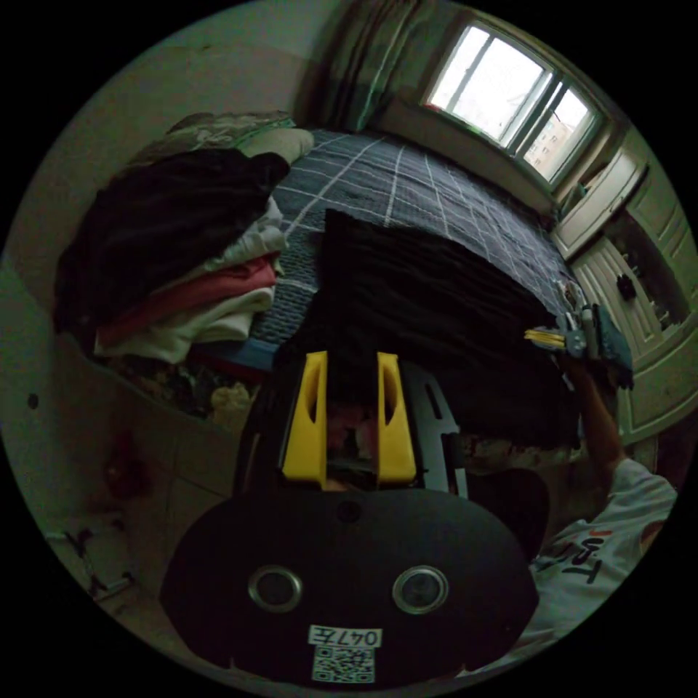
Question: At what distance from the camera does the point at (491,449) appear? A rough figure will do. Tell me briefly.
Answer: Roughly 31 cm from the viewpoint.

Question: At what distance from the camera does the point at (278,358) appear? A rough figure will do. Tell me briefly.
Answer: Roughly 21 cm from the viewpoint.

Question: At what distance from the camera does the point at (219,251) appear? A rough figure will do. Tell me briefly.
Answer: Roughly 20 cm from the viewpoint.

